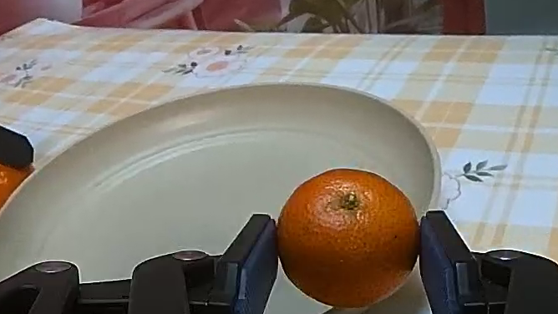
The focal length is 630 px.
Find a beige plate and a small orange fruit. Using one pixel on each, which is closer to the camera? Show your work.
Beige plate: at (169, 177), depth ≈ 30.2 cm
Small orange fruit: at (346, 226), depth ≈ 13.0 cm
Depths: 13.0 < 30.2
Closer to the camera: small orange fruit
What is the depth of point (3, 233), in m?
0.242
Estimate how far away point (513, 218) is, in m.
0.243
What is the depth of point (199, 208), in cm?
27.6
